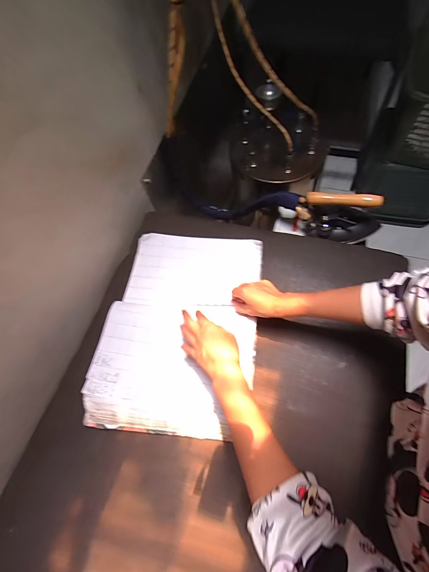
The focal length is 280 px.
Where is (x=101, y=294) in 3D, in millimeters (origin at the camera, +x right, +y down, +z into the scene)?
(-251, 15, 681)

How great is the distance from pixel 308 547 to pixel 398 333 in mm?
286

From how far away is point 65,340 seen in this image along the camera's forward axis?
24.17 inches

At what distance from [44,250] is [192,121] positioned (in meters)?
0.842

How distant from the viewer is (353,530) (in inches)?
9.90

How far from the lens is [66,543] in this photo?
513 mm

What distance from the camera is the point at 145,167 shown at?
0.754 meters

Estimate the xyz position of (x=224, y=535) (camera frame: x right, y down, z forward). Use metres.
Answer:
(0.022, 0.405, 0.477)

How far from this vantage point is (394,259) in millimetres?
623

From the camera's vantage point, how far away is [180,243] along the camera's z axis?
0.705 m

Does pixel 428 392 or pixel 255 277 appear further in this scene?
pixel 255 277

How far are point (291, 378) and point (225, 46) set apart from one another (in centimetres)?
110.7

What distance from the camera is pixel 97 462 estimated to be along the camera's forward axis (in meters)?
0.551

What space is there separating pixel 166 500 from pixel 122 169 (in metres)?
0.690

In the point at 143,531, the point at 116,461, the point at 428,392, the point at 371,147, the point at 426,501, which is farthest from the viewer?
the point at 371,147

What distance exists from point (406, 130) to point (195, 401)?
4.308 ft

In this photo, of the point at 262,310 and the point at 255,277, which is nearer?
the point at 262,310

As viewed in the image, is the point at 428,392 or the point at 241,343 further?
the point at 241,343

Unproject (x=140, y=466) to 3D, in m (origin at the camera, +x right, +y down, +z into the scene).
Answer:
(-0.125, 0.320, 0.537)

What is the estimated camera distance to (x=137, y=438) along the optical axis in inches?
21.83

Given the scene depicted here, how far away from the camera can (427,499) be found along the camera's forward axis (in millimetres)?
273

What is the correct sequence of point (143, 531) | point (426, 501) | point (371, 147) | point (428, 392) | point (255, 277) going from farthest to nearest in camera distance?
1. point (371, 147)
2. point (255, 277)
3. point (143, 531)
4. point (428, 392)
5. point (426, 501)

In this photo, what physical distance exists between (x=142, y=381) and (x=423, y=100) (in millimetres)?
1263
